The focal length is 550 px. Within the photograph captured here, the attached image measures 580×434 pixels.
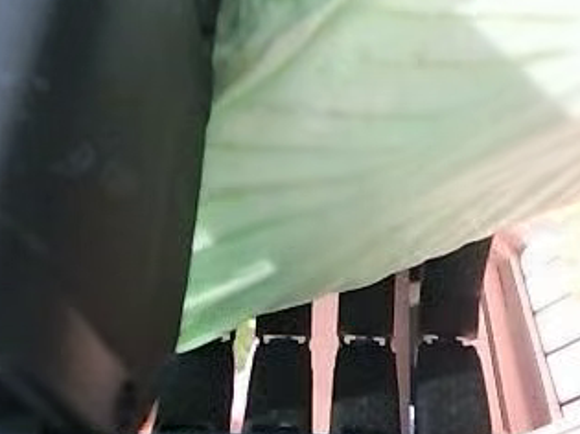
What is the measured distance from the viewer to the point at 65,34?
0.212ft

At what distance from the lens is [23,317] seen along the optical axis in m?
0.055

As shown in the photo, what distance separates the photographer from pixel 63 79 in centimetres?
6.3

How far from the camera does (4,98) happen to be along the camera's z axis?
0.061m

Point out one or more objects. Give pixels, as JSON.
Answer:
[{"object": "leaf", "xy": [542, 37]}]

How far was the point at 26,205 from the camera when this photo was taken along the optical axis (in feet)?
0.189

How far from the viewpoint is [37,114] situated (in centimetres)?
6.1
